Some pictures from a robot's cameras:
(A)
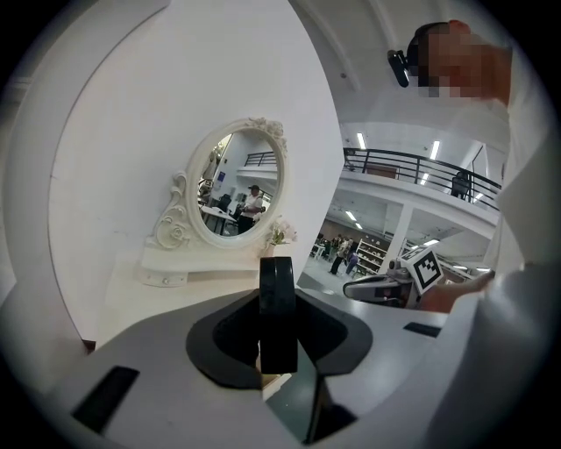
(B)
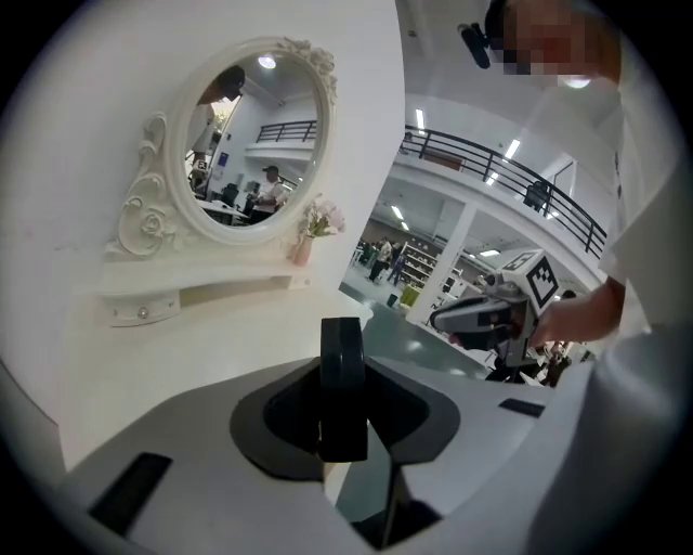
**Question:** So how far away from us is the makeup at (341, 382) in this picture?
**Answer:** 8 cm.

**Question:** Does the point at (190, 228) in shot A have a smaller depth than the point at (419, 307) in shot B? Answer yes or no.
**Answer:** Yes.

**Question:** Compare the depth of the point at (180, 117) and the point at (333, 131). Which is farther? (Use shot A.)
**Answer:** The point at (333, 131).

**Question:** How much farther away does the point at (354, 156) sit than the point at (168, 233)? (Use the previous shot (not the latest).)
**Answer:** 270 cm.

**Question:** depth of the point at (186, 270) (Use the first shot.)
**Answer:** 43 cm.

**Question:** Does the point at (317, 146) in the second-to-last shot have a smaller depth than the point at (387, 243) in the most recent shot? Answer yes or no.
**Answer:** Yes.

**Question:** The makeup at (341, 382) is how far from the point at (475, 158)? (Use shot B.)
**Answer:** 420 cm.

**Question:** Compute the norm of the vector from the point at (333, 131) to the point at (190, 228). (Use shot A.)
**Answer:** 137 cm.

